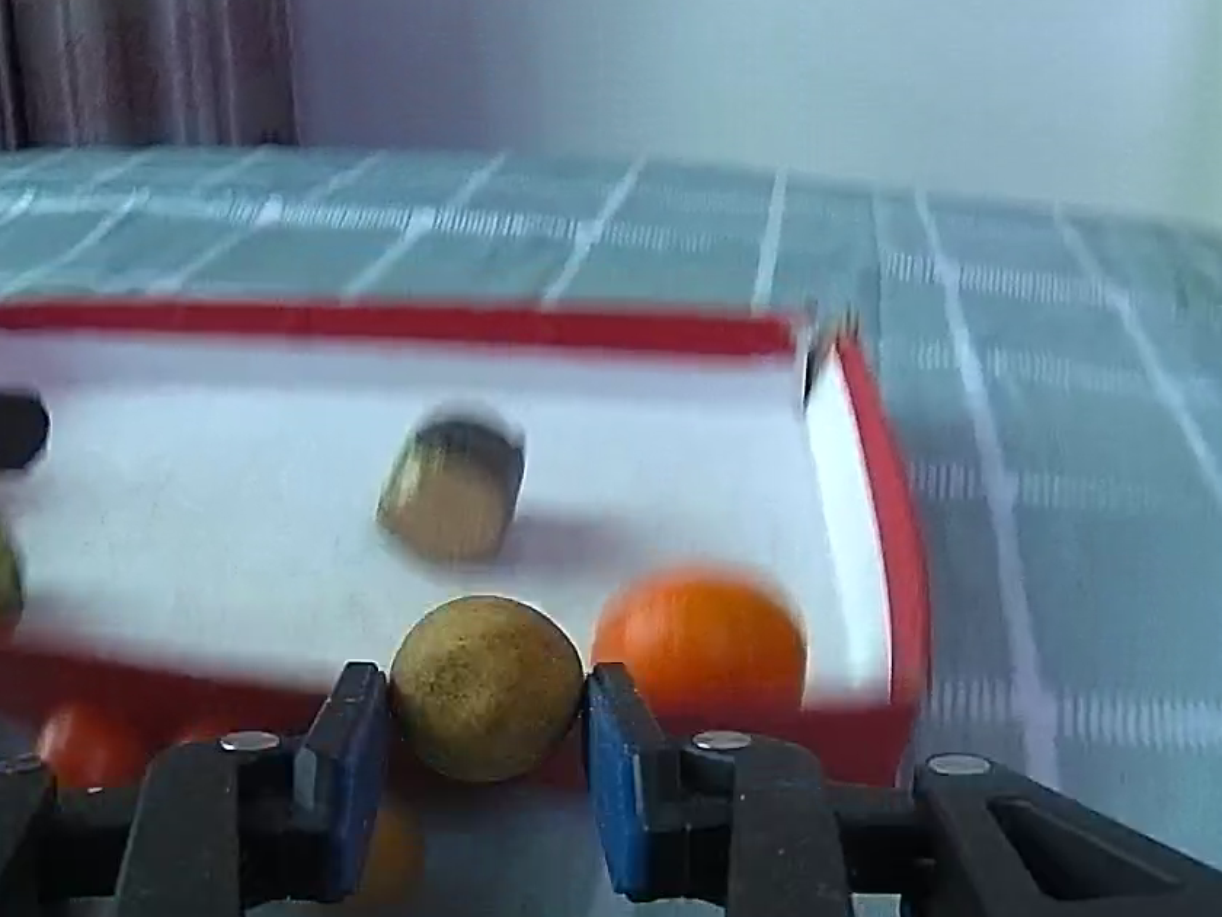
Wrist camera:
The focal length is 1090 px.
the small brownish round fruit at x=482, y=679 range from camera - 13.6 centimeters.
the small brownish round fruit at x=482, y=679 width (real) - 2.5 centimeters.
